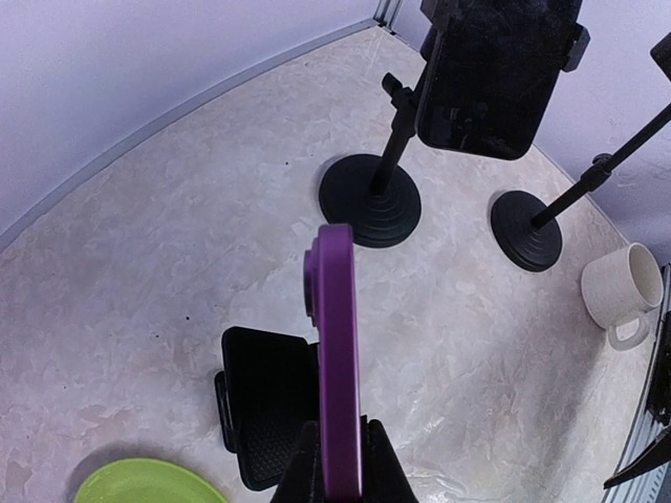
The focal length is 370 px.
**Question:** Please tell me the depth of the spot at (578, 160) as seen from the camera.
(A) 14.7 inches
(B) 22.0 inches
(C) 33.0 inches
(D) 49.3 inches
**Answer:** B

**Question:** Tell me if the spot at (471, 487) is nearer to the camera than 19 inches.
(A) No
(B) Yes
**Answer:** B

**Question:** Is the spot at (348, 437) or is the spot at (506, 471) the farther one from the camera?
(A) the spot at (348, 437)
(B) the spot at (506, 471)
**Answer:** B

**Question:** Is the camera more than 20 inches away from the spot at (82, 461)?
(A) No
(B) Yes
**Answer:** A

